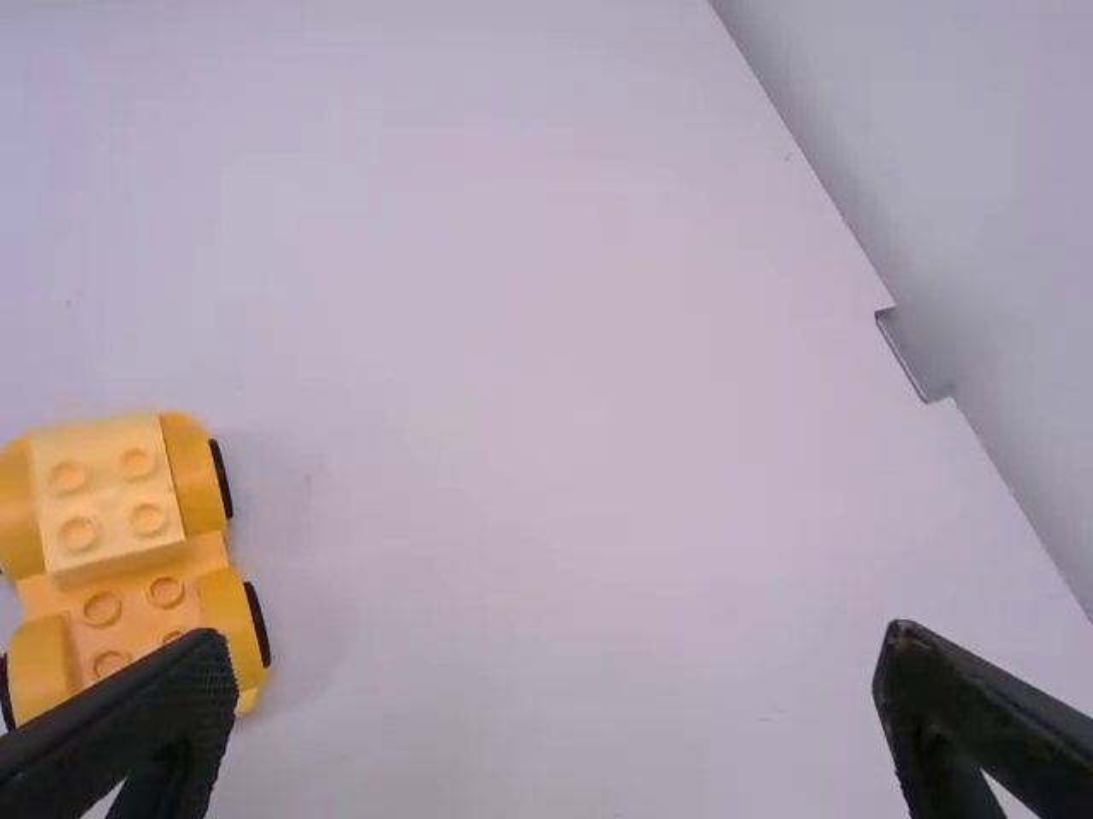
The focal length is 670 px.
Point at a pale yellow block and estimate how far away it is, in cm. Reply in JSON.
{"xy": [99, 476], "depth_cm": 17.9}
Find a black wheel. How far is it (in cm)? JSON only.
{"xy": [251, 596], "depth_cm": 20.2}
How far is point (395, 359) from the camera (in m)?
0.273
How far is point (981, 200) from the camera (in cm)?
39.8
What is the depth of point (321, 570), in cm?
22.9
